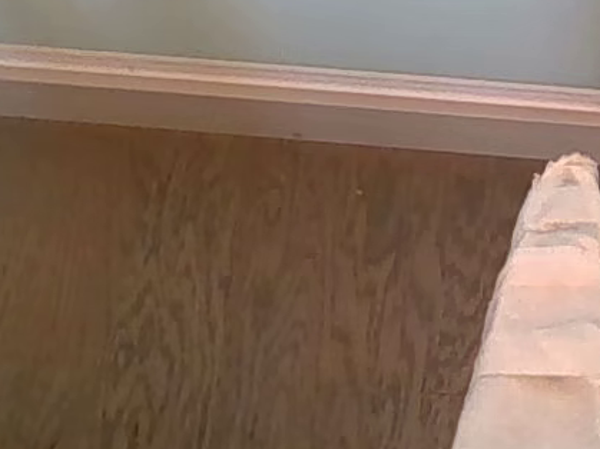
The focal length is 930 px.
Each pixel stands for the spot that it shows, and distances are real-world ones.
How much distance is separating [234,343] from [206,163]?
0.175 meters

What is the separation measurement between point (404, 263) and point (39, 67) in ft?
1.150

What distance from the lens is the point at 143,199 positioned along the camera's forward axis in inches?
33.84

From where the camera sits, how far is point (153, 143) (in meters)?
0.884

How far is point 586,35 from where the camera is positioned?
0.677 meters

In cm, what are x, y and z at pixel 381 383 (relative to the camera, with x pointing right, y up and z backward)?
(6.7, -12.8, -74.8)

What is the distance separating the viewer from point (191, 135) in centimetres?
88.3

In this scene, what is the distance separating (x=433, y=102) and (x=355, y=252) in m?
0.144

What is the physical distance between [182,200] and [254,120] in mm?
94

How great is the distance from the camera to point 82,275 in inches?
32.88

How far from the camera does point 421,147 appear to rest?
2.731 feet

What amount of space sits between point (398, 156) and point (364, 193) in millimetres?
47

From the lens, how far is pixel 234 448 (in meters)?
0.744

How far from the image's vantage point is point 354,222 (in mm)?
816

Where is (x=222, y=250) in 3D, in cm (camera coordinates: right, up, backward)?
(-6.1, -2.3, -82.5)

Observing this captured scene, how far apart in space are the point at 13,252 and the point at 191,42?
0.237 meters

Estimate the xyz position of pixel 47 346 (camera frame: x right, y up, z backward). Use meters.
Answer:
(-0.196, -0.099, -0.811)

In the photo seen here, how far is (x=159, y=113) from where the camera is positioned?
868 mm
